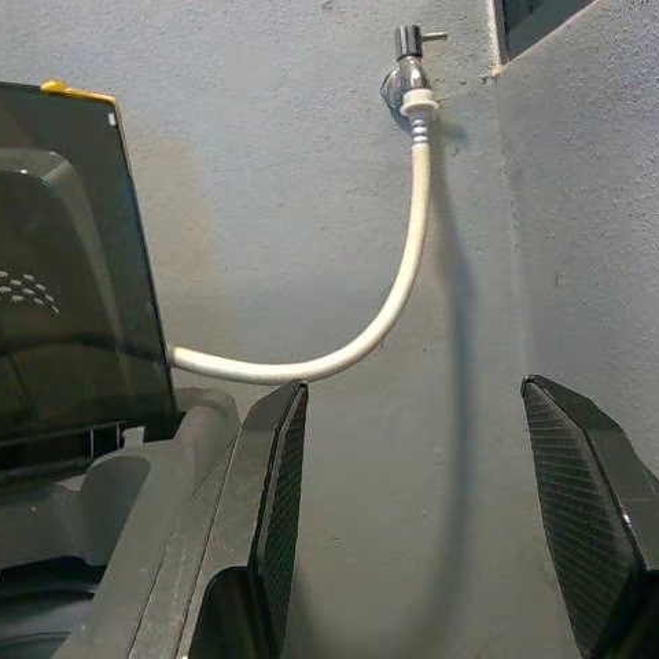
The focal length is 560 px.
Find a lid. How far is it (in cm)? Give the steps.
Pixel: (41, 346)
Edge pixels: (45, 91), (45, 468)
Apparent span = 468 - 91 = 377 px
Actual span ~ 29.1 cm
Distance from the camera = focal length * actual span / apparent span = 560 * 29.1 / 377 = 43.2 cm
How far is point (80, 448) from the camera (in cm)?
44.9
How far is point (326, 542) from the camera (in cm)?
65.0
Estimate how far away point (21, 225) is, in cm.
42.9
